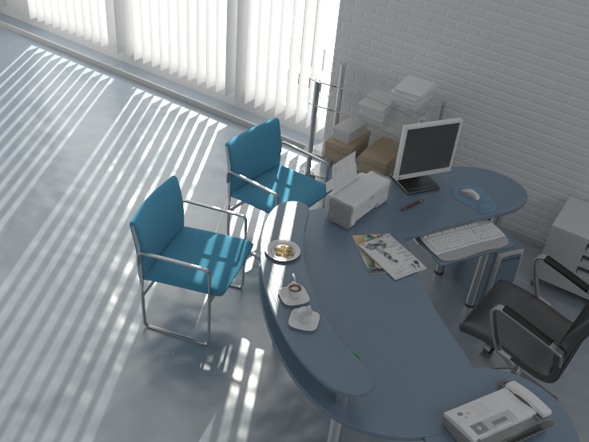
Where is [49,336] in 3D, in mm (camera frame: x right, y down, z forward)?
(-1324, 628, 3898)

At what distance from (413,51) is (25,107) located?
318cm

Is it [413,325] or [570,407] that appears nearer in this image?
[413,325]

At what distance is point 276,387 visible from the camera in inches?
147

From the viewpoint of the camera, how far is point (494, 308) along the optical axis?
3359mm

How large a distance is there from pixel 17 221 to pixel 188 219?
42.5 inches

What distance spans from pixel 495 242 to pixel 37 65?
4641mm

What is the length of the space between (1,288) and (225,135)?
228 centimetres

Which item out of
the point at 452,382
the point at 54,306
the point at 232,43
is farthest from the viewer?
the point at 232,43

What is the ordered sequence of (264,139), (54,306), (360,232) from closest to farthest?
(360,232) → (54,306) → (264,139)

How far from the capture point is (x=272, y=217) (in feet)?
11.2

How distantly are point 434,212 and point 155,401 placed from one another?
5.79 ft

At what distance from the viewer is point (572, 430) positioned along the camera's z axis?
2.68m

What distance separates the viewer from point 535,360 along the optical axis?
3462mm

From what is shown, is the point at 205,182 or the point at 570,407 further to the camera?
the point at 205,182

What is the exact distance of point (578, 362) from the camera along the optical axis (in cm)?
404

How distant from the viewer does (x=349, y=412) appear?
2673mm

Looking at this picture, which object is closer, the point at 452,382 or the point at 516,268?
the point at 452,382

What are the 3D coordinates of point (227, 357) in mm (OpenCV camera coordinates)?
(-365, 746, 3869)

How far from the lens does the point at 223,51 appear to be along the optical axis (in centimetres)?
594

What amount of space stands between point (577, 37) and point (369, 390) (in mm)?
2749

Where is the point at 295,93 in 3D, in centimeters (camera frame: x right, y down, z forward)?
(1, -102, 577)

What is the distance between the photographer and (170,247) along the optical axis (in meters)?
3.99
